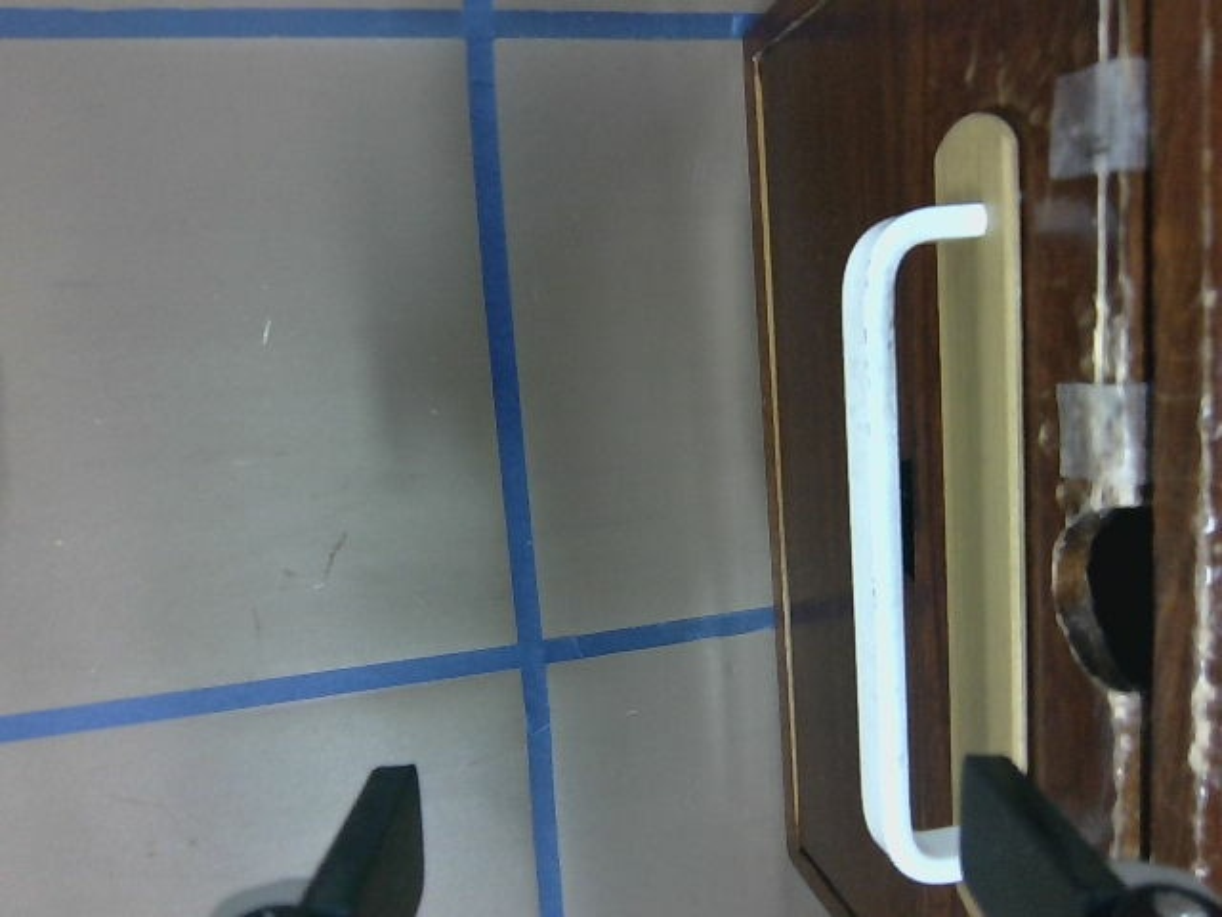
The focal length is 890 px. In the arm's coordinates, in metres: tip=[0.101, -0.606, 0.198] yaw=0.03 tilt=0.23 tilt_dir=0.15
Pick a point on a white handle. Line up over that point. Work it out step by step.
White handle: pixel (923, 854)
Spot straight below the gripper: (540, 569)
Offset right in the picture: about 0.074 m
Offset up in the picture: about -0.048 m
Picture right, in the arm's axes = (cos(yaw), sin(yaw)) = (cos(0.03), sin(0.03)) = (1.000, 0.030)
Picture up, in the arm's axes = (-sin(yaw), cos(yaw)) = (-0.030, 1.000)
Move = offset right * picture right + offset up * picture up = 0.074 * (1.000, 0.030) + (-0.048) * (-0.030, 1.000) = (0.075, -0.046) m
New position = tip + move = (0.101, -0.606) + (0.075, -0.046) = (0.176, -0.652) m
Distance to move = sqrt(0.075^2 + (-0.046)^2) = 0.088 m
Lined up to begin with (within 0.02 m)? 0.088 >= 0.02, so no
